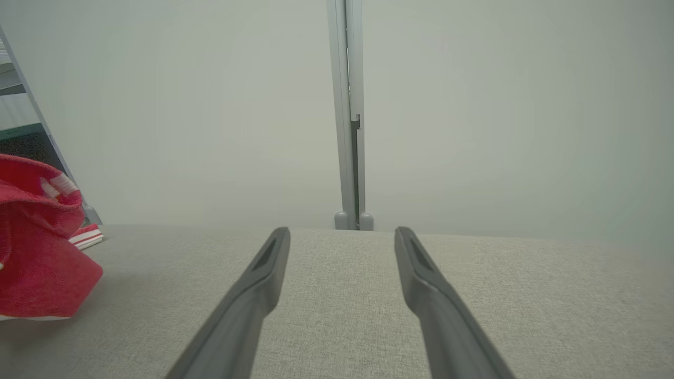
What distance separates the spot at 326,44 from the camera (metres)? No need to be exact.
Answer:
Its depth is about 0.57 metres.
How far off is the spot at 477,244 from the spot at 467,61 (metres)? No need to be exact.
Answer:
~0.39 metres
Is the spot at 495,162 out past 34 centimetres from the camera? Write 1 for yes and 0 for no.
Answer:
1
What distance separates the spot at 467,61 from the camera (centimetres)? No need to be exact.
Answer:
Roughly 52 centimetres.
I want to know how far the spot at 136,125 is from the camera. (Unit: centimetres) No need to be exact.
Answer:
Close to 76 centimetres.
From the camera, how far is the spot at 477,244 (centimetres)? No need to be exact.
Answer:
37 centimetres from the camera.
